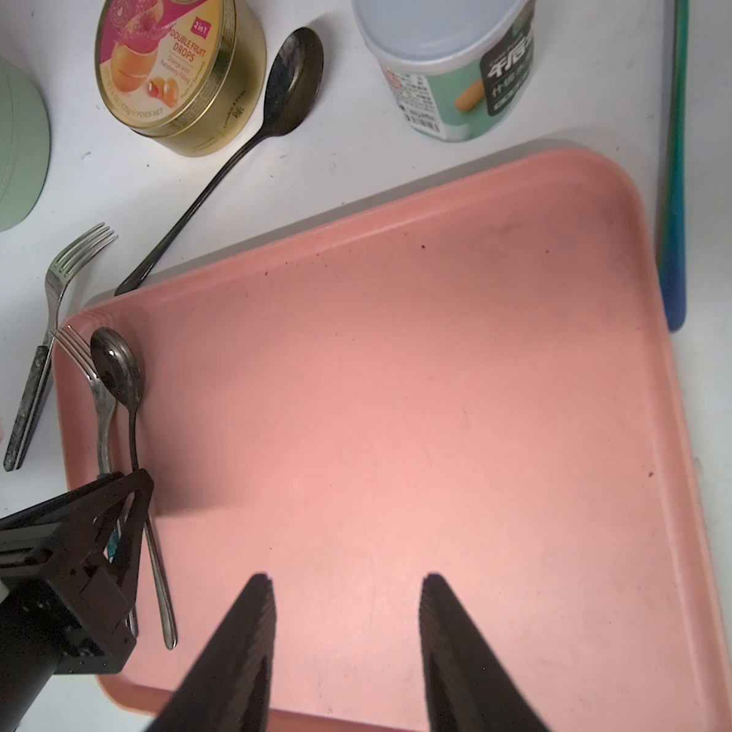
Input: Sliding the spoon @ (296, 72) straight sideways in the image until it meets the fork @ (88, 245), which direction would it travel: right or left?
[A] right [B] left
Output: B
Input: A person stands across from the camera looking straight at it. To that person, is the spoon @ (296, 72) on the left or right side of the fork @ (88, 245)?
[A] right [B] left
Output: B
